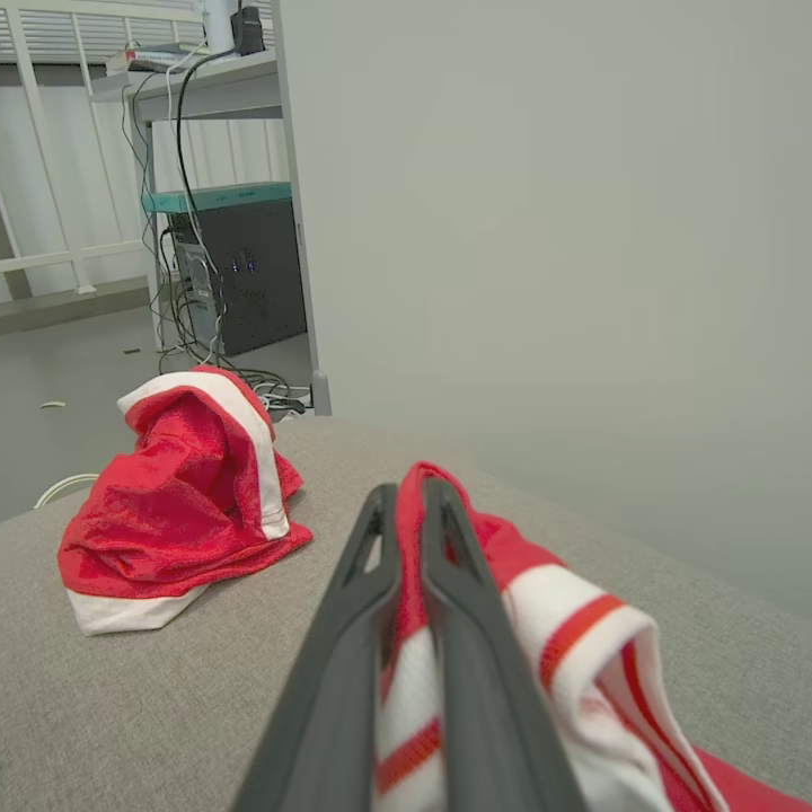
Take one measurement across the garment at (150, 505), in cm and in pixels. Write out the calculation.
Actual size: about 14.7 cm
Edges: (58, 558), (273, 437)
Apparent size = sqrt((273 - 58)^2 + (558 - 437)^2) = 247 px
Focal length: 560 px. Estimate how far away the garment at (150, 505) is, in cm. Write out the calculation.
Depth = focal length * actual size / apparent size = 560 * 14.7 / 247 = 33.3 cm
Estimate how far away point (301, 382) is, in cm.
165.5
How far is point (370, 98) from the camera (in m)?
0.749
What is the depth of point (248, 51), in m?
1.124
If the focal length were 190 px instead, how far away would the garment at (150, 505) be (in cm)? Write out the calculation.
Depth = focal length * actual size / apparent size = 190 * 14.7 / 247 = 11.3 cm
